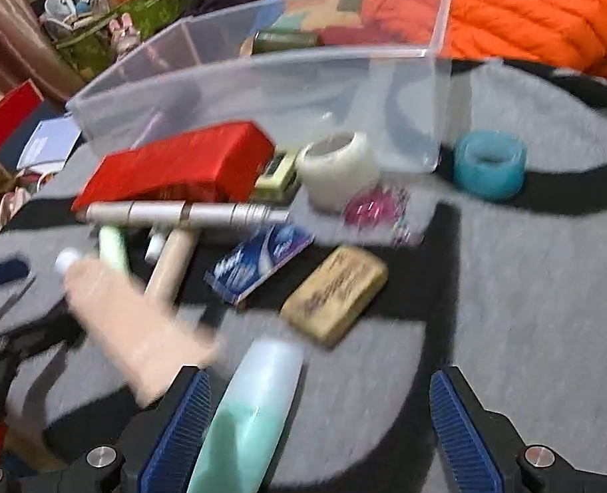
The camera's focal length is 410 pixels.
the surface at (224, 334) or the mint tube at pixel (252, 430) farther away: The surface at (224, 334)
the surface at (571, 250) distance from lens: 15.6 centimeters
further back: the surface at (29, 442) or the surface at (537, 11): The surface at (537, 11)
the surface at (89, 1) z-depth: 146.1 centimeters
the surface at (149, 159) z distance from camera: 23.5 centimeters
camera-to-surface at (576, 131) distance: 20.5 centimeters
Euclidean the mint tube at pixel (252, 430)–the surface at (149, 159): 17.7 centimeters
